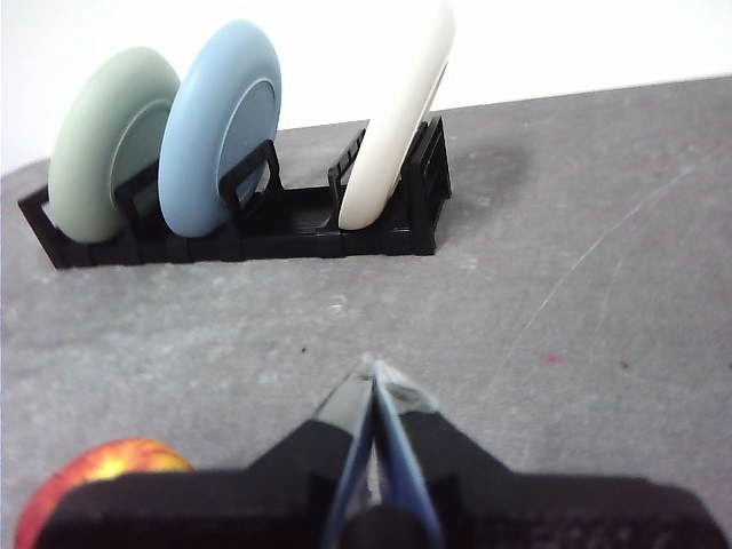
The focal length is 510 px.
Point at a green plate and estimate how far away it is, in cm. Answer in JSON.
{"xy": [109, 143], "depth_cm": 43.3}
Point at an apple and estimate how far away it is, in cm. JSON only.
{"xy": [82, 467], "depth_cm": 21.5}
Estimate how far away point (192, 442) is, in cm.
30.0
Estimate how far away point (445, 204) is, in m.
0.498
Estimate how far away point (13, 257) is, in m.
0.598
